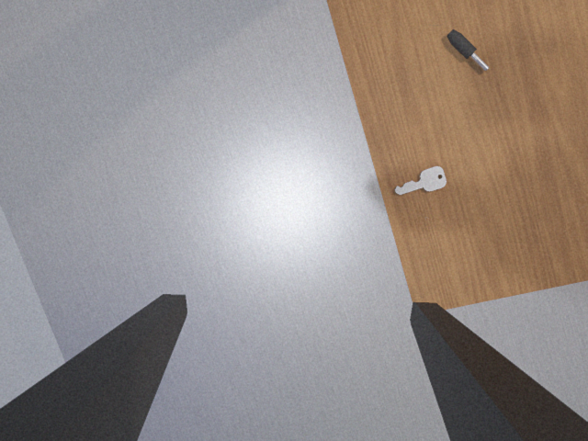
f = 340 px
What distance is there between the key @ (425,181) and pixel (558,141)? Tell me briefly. About 10.7 cm.
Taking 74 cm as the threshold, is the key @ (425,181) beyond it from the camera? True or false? False
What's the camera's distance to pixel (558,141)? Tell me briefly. 27.7 cm from the camera.
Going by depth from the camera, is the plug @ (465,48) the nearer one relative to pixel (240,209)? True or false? True
